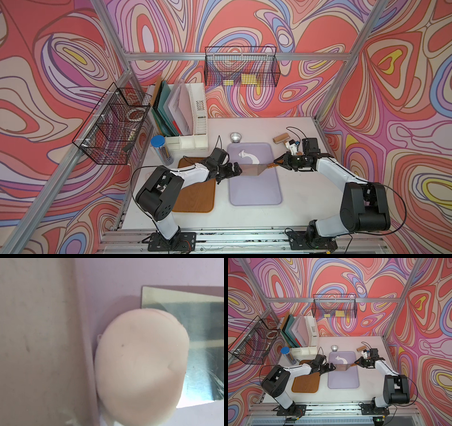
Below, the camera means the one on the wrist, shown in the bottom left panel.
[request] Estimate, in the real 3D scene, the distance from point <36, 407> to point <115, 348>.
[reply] 43 mm
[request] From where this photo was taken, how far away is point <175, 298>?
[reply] 112 mm
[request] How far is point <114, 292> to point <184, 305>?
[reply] 44 mm
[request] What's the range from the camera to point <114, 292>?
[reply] 103 mm
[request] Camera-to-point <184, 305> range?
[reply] 113 mm
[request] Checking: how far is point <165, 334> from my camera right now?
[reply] 97 mm
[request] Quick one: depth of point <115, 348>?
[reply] 100 mm
